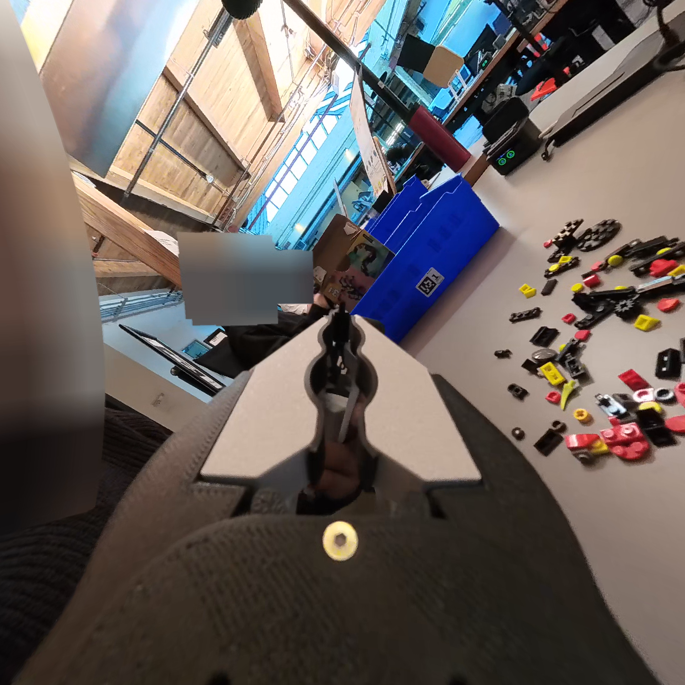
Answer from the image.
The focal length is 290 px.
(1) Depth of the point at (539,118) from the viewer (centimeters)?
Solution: Approximately 59.7 centimeters.
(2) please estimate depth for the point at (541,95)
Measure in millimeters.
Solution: About 2378 millimeters from the camera.
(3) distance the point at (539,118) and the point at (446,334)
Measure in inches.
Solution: Just about 22.5 inches.
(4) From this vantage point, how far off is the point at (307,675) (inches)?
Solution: Around 1.5 inches.
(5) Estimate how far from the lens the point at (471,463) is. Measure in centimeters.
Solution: The camera is 6.7 centimeters from the point at (471,463).
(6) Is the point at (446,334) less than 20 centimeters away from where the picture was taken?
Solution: Nope.
